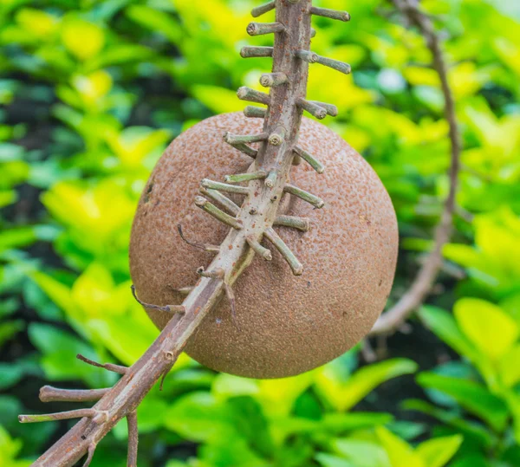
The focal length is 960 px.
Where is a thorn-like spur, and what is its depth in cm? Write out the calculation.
Location: (66, 416)
Edges: (18, 418), (107, 414)
Apparent span = sqrt((107 - 18)^2 + (418 - 414)^2) = 89 px
Real span: about 4.8 cm
Depth = focal length * real span / apparent span = 960 * 4.8 / 89 = 51.8 cm
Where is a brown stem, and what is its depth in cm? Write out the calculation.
Location: (71, 394)
Edges: (40, 394), (109, 389)
Apparent span = sqrt((109 - 40)^2 + (394 - 389)^2) = 69 px
Real span: about 3.8 cm
Depth = focal length * real span / apparent span = 960 * 3.8 / 69 = 52.9 cm
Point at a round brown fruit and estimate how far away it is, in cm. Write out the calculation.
Location: (270, 287)
Edges: (140, 204), (385, 297)
Apparent span = sqrt((385 - 140)^2 + (297 - 204)^2) = 262 px
Real span: about 18.4 cm
Depth = focal length * real span / apparent span = 960 * 18.4 / 262 = 67.4 cm
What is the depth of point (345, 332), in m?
0.686
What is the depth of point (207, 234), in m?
0.660
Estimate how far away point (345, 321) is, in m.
0.679
